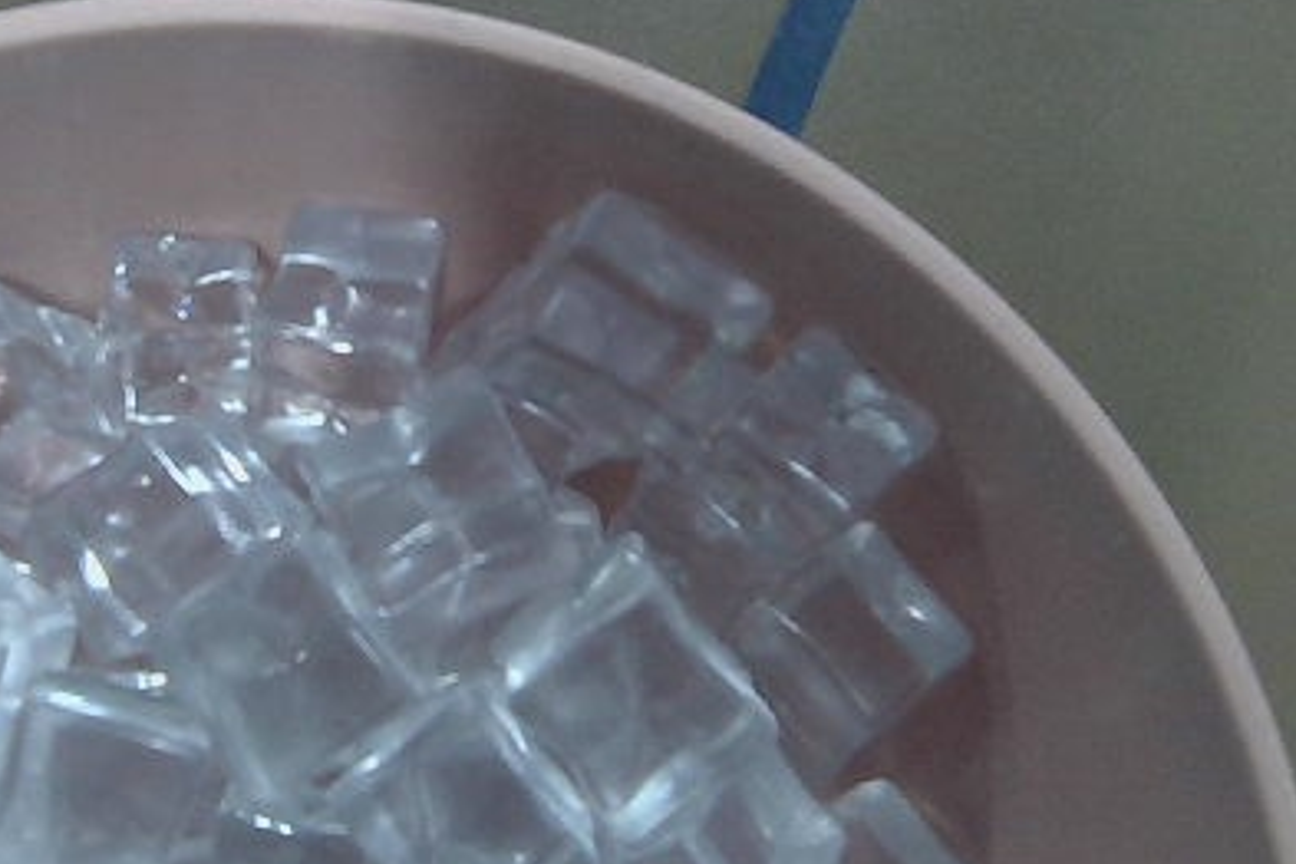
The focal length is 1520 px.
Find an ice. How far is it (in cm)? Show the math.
Location: (110, 763)
Endpoints: (4, 780), (175, 840)
Apparent size = √((175 − 4)² + (840 − 780)²) = 181 px
Physical size ≈ 2.1 cm
Distance = focal length × physical size / apparent size = 1520 × 2.1 / 181 = 17.6 cm
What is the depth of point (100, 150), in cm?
16.6
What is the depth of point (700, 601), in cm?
18.0
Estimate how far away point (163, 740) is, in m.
0.174
